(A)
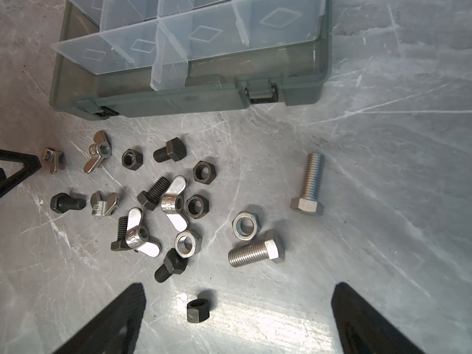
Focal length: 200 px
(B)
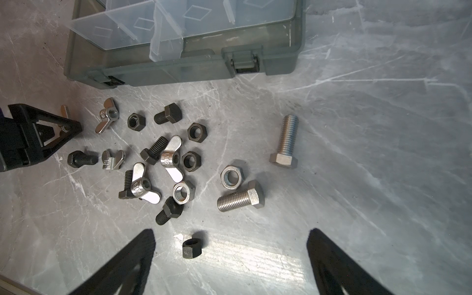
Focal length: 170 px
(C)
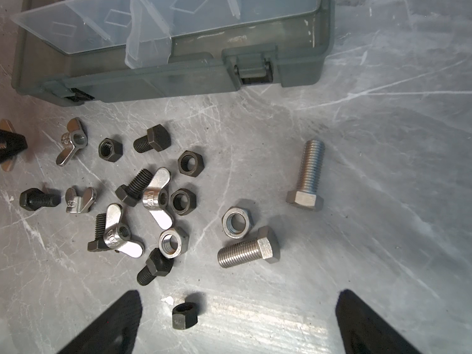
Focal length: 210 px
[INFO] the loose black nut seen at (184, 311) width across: 2.1 cm.
